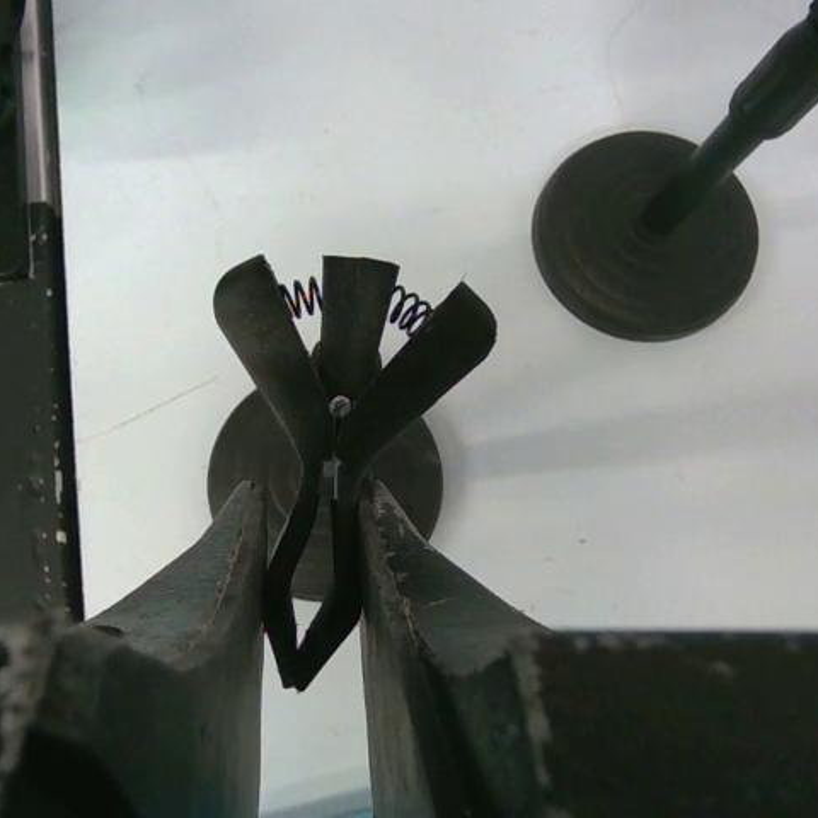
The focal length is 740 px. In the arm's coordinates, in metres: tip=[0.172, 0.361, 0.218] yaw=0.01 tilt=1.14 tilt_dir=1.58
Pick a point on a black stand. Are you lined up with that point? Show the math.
Black stand: at (643, 222)
Going straight down, the gripper lands at: (313, 495)
Offset right in the picture: about 0.160 m
Offset up in the picture: about 0.160 m
Picture right, in the arm's axes = (cos(yaw), sin(yaw)) = (cos(0.01), sin(0.01)) = (1.000, 0.010)
Picture up, in the arm's axes = (-sin(yaw), cos(yaw)) = (-0.010, 1.000)
Move = offset right * picture right + offset up * picture up = 0.160 * (1.000, 0.010) + 0.160 * (-0.010, 1.000) = (0.158, 0.162) m
New position = tip + move = (0.172, 0.361) + (0.158, 0.162) = (0.330, 0.523) m
Length of the move = sqrt(0.158^2 + 0.162^2) = 0.226 m
Lined up (within 0.02 m)? 0.226 >= 0.02, so no
